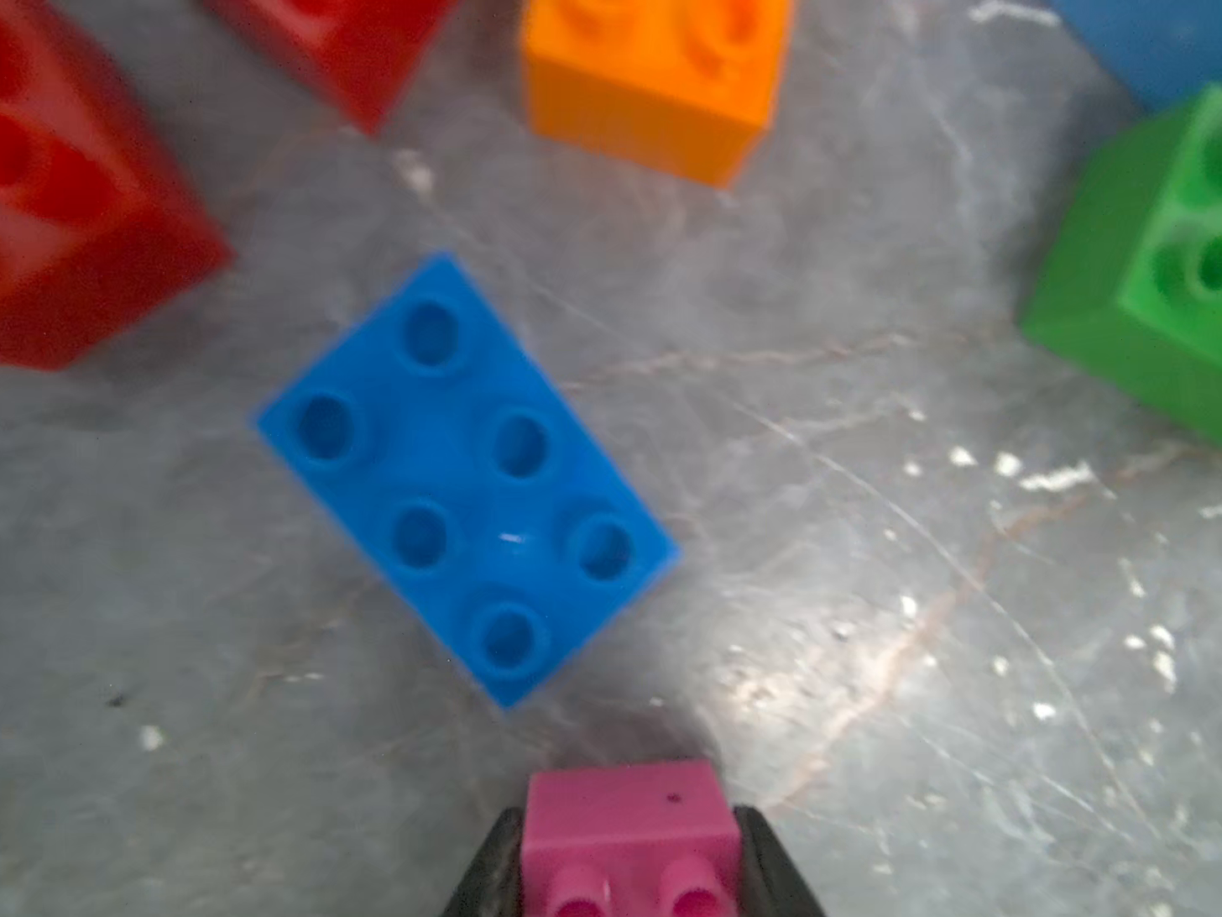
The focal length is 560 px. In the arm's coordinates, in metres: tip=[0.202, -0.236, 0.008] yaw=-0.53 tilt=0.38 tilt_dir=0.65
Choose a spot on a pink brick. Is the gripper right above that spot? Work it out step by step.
Pink brick: pixel (630, 799)
Going straight down, the gripper lands at: (626, 828)
Gap right in the picture ~ 0.000 m
Gap up in the picture ~ 0.009 m
Picture right, in the arm's axes = (cos(yaw), sin(yaw)) = (cos(-0.53), sin(-0.53)) = (0.863, -0.506)
Picture up, in the arm's axes = (-sin(yaw), cos(yaw)) = (0.506, 0.863)
Move = gap right * picture right + gap up * picture up = 0.000 * (0.863, -0.506) + 0.009 * (0.506, 0.863) = (0.005, 0.008) m
Goal = tip + move = (0.202, -0.236) + (0.005, 0.008) = (0.207, -0.228) m
Distance to move = sqrt(0.005**2 + 0.008**2) = 0.009 m
Lined up (within 0.02 m)? 0.009 < 0.02, so yes
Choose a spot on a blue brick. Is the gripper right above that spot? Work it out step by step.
Blue brick: pixel (462, 476)
Going straight down, the gripper lands at: (626, 828)
Gap right in the picture ~ -0.023 m
Gap up in the picture ~ 0.056 m
Picture right, in the arm's axes = (cos(yaw), sin(yaw)) = (cos(-0.53), sin(-0.53)) = (0.863, -0.506)
Picture up, in the arm's axes = (-sin(yaw), cos(yaw)) = (0.506, 0.863)
Move = gap right * picture right + gap up * picture up = -0.023 * (0.863, -0.506) + 0.056 * (0.506, 0.863) = (0.008, 0.060) m
Goal = tip + move = (0.202, -0.236) + (0.008, 0.060) = (0.210, -0.176) m
Distance to move = sqrt(0.008**2 + 0.060**2) = 0.061 m
Lined up (within 0.02 m)? 0.061 >= 0.02, so no
